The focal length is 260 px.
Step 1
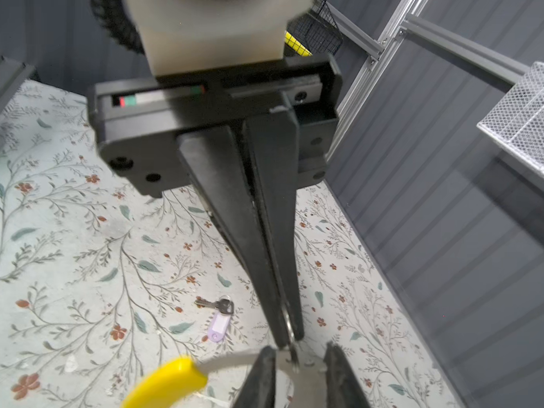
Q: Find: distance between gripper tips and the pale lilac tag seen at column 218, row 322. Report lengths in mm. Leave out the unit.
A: 299
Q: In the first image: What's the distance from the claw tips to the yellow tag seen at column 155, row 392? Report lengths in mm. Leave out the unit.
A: 57
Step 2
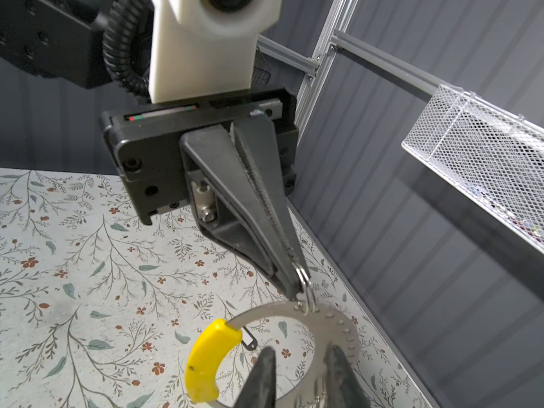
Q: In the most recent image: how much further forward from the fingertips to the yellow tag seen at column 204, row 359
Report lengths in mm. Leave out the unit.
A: 22
